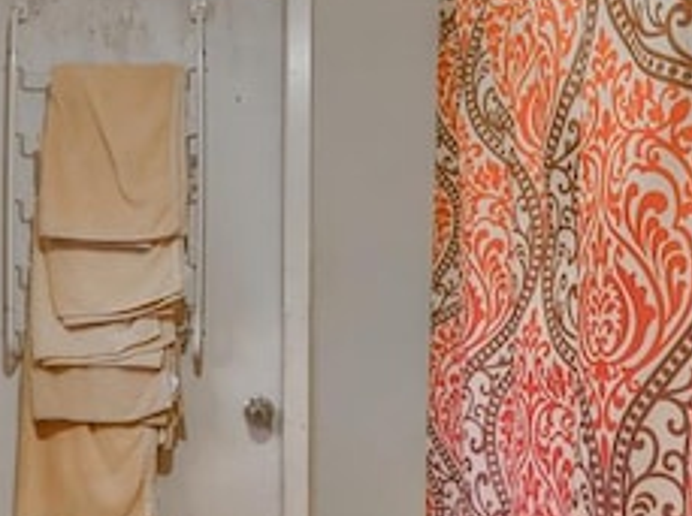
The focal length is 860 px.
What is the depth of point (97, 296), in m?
1.783
